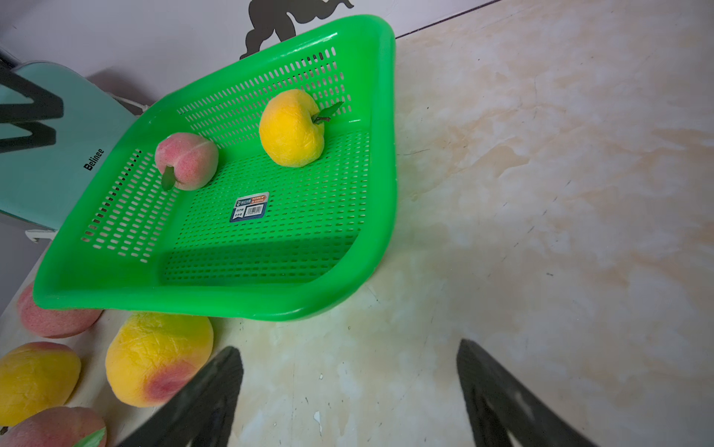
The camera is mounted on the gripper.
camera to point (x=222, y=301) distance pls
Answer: Looks like 148 mm.
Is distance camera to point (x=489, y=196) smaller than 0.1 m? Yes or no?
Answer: no
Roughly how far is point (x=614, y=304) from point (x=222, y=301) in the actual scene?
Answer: My estimate is 239 mm.
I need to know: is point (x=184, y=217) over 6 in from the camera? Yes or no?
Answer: yes
